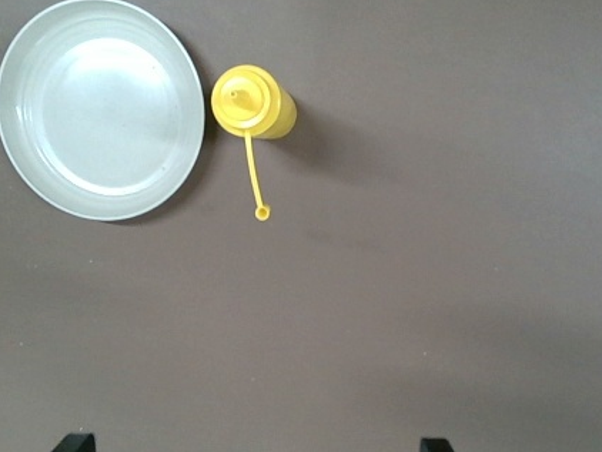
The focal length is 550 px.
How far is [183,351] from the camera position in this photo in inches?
21.93

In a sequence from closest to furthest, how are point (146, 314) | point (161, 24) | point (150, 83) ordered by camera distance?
point (161, 24), point (150, 83), point (146, 314)

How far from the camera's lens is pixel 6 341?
575mm

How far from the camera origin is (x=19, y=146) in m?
0.52

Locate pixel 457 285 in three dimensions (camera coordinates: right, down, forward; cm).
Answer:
(14.8, 5.7, 52.1)

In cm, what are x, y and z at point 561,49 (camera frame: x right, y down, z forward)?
(22.6, -15.4, 48.4)

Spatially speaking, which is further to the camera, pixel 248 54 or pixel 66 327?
pixel 66 327

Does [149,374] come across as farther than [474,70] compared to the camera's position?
Yes

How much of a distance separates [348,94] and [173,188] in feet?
0.59

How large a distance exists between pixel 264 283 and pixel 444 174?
0.20 metres

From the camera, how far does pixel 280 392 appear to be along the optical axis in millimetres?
553

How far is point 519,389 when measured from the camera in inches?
20.83

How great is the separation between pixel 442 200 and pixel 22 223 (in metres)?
0.41

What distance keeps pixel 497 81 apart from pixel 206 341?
1.208 feet

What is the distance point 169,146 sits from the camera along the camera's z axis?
522mm

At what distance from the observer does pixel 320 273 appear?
1.745 feet

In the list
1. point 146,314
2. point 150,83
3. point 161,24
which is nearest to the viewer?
point 161,24

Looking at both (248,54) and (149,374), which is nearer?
(248,54)

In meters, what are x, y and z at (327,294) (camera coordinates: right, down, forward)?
(0.026, 0.067, 0.534)

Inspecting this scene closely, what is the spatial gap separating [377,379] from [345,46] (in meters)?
0.32

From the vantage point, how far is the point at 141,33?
50.2cm

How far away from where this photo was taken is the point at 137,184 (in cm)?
52.9

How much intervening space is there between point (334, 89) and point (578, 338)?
328 mm
